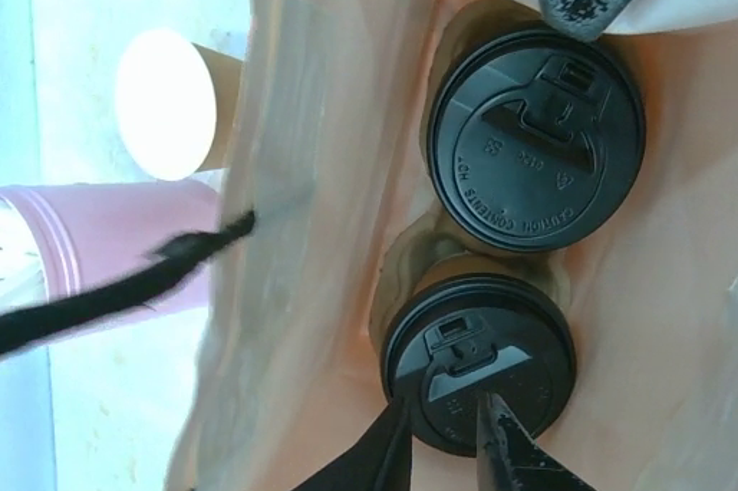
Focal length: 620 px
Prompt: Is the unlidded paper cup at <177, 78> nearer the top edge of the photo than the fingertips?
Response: Yes.

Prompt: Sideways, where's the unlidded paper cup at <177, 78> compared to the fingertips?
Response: Just about 16.4 centimeters to the left.

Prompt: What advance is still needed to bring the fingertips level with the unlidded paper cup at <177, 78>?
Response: Around 28.0 centimeters forward.

